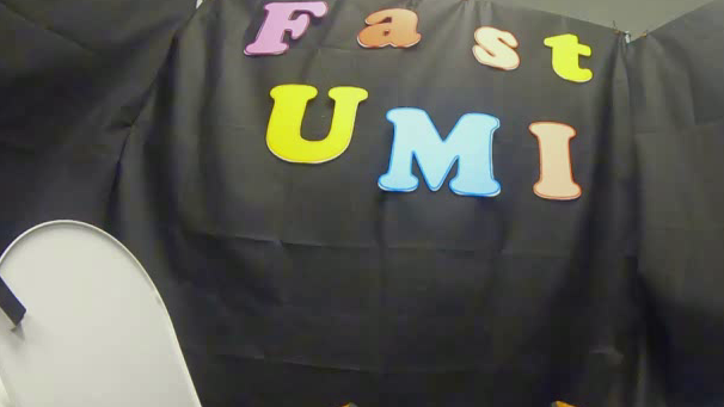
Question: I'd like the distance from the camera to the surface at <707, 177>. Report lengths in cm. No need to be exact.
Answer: 76 centimeters

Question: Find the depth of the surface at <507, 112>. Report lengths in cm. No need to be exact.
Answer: 114 centimeters

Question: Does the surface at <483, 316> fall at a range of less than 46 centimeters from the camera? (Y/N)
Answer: N

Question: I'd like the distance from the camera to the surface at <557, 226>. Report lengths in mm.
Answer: 1018 millimeters

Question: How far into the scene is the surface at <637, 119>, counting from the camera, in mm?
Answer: 1062 millimeters

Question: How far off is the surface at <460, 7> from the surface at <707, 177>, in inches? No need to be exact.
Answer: 43 inches

